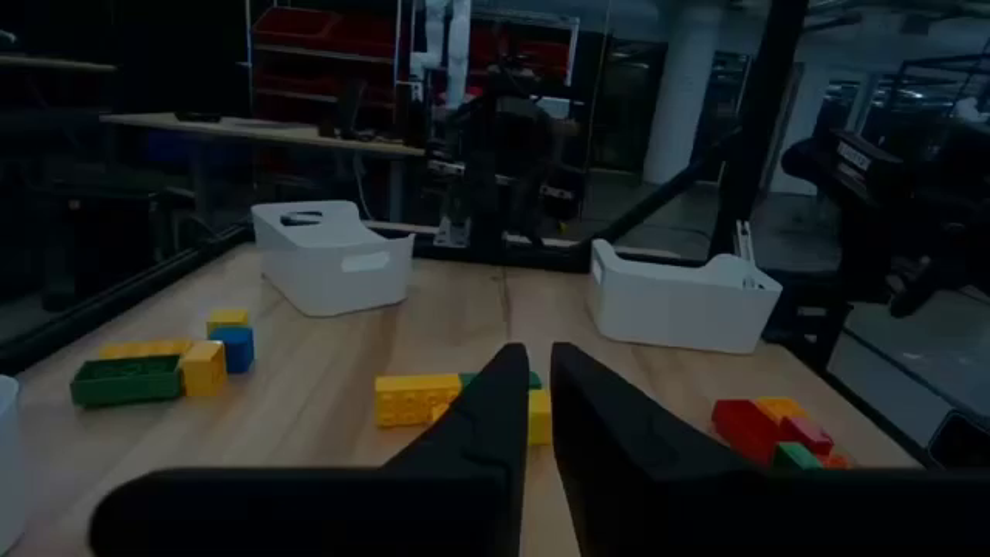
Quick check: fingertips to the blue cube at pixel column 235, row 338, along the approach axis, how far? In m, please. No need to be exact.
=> It's 0.28 metres.
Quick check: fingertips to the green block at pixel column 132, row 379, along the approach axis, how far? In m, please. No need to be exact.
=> It's 0.22 metres.
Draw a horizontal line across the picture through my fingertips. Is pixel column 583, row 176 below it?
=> No.
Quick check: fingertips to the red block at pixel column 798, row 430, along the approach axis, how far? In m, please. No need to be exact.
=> It's 0.22 metres.
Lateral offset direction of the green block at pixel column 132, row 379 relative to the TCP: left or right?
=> Should be left.
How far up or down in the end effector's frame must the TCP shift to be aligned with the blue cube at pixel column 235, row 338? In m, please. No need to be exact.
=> The up/down move of the end effector in its own frame that lines it up with the blue cube at pixel column 235, row 338 is 0.13 metres down.
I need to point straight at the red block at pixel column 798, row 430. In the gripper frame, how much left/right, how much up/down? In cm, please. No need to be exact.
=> The gripper should go 22 centimetres to the right and 18 centimetres down.
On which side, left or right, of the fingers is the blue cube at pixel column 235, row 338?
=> Left, that's it.
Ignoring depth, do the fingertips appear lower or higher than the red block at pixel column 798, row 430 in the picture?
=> The fingertips are higher in the picture.
